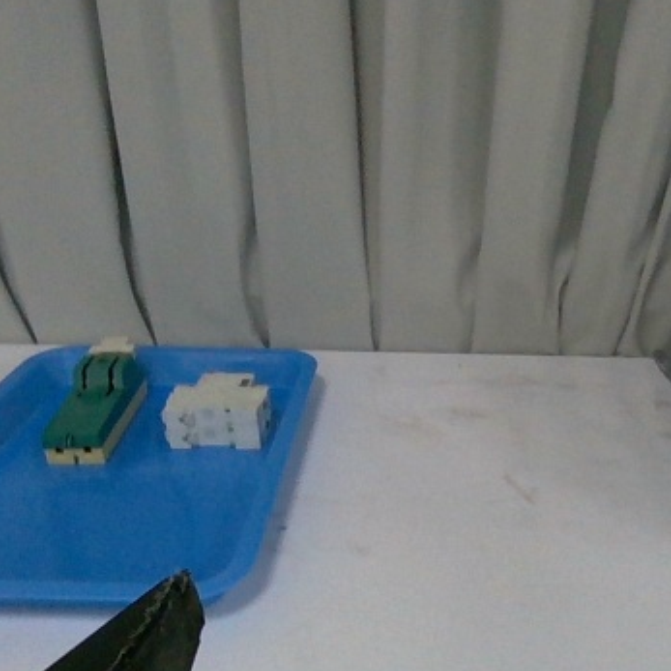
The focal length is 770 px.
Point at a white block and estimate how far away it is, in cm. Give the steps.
Pixel: (215, 412)
Edges: (163, 410), (269, 410)
Size in the image = 269 - 163 = 106 px
True size: about 8.0 cm
Depth = focal length * true size / size in the image = 770 * 8.0 / 106 = 58.1 cm
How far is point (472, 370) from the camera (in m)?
0.737
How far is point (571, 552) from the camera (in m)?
0.513
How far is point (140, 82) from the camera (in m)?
0.603
